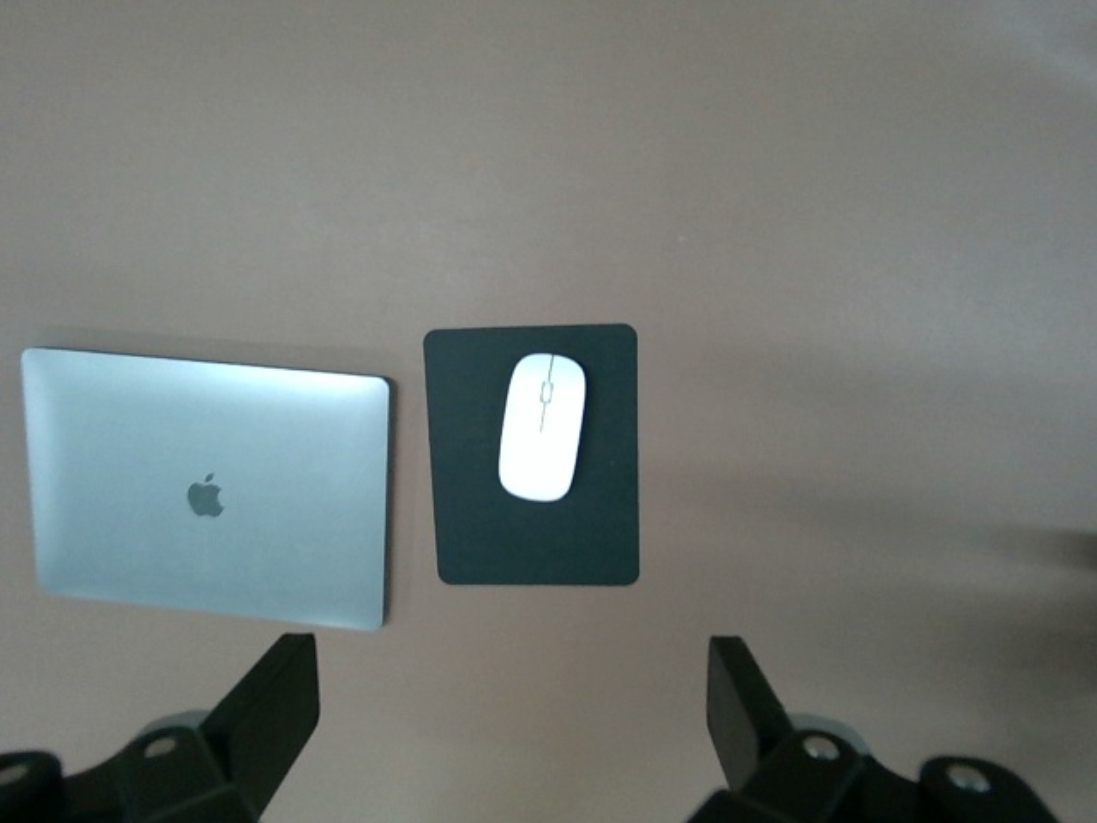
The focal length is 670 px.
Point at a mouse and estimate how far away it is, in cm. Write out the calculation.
Position in the image: (545, 395)
Endpoints: (530, 499), (553, 353)
Apparent span = sqrt((553 - 530)^2 + (499 - 353)^2) = 148 px
Physical span: about 11.3 cm
Distance = focal length * physical span / apparent span = 670 * 11.3 / 148 = 51.2 cm
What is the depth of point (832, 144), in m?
0.470
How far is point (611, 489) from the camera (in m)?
0.520
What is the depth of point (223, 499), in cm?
53.5
